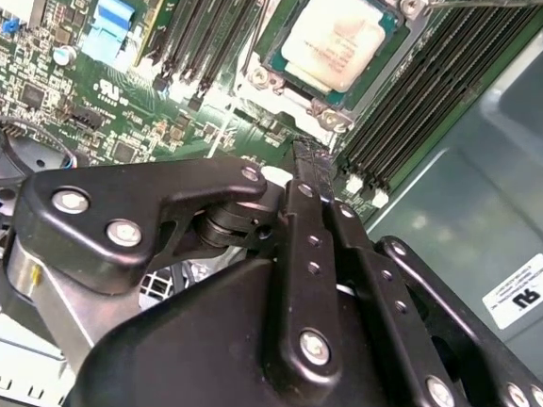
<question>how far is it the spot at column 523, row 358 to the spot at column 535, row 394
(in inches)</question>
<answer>Around 2.3 inches, point to point.</answer>
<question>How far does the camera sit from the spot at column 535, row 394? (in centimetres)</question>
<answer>Approximately 8.5 centimetres.</answer>
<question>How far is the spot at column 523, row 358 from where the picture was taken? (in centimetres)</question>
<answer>13.4 centimetres from the camera.</answer>
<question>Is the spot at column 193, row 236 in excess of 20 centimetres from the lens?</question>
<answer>no</answer>
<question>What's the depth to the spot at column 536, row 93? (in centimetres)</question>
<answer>Somewhere near 18.3 centimetres.</answer>
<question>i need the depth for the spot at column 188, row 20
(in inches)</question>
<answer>Roughly 7.4 inches from the viewpoint.</answer>
